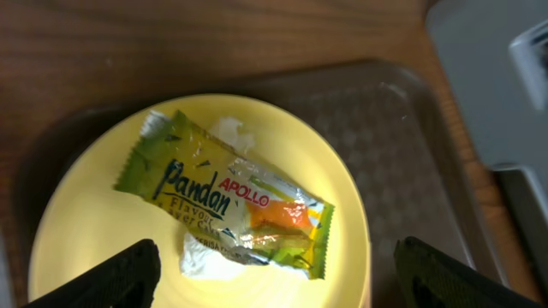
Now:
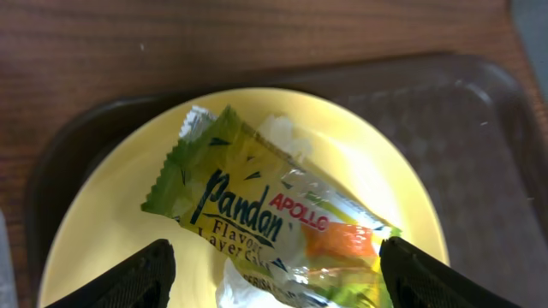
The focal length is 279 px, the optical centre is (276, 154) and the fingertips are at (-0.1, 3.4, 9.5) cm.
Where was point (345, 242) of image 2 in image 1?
[284, 215]
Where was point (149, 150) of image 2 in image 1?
[117, 146]
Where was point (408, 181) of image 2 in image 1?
[335, 165]
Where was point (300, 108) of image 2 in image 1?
[245, 110]
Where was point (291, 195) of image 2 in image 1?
[237, 179]
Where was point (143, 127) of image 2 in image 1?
[112, 129]
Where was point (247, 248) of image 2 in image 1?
[200, 219]
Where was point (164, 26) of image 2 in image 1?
[127, 43]
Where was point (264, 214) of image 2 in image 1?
[214, 194]
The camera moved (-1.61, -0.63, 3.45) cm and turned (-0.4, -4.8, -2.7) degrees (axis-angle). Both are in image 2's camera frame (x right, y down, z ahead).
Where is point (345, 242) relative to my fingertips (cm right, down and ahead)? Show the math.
In image 1: (284, 215)
Lens distortion: small
Corrected for the turn = (284, 215) rotated by (0.4, 4.8, 2.7) degrees = (305, 214)
Disparity in x = 305 - 345 = -40 px
Pixels from centre = 305 - 276 = 29 px
Depth = (focal length * move right - pixels from centre * move ahead) / disparity = (279 * (-1.61) - 29 * 3.45) / (-40) = (-449.19 - 100.05) / (-40) = -549.24 / (-40) = 13.7 cm
Right of the camera = (x - centre x) * depth / focal length = (345 - 276) * 13.7 / 279 = 3.4 cm
Down from the camera = (y - centre y) * depth / focal length = (242 - 154) * 13.7 / 279 = 4.3 cm
Offset = (right, down, depth) - fingertips = (3.4, 4.3, 13.7) - (-0.1, 3.4, 9.5) = (3.5, 0.9, 4.2) cm
Between the fingers? no
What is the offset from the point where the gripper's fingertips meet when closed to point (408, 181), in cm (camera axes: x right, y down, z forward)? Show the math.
In image 1: (335, 165)
Lens distortion: small
Corrected for the turn = (335, 165) rotated by (0.4, 4.8, 2.7) degrees = (359, 167)
Disparity in x = 359 - 408 = -49 px
Pixels from centre = 359 - 276 = 83 px
Depth = (focal length * move right - pixels from centre * move ahead) / disparity = (279 * (-1.61) - 83 * 3.45) / (-49) = (-449.19 - 286.35) / (-49) = -735.54 / (-49) = 15.0 cm
Right of the camera = (x - centre x) * depth / focal length = (408 - 276) * 15.0 / 279 = 7.1 cm
Down from the camera = (y - centre y) * depth / focal length = (181 - 154) * 15.0 / 279 = 1.5 cm
Offset = (right, down, depth) - fingertips = (7.1, 1.5, 15.0) - (-0.1, 3.4, 9.5) = (7.2, -1.9, 5.5) cm
Between the fingers? no
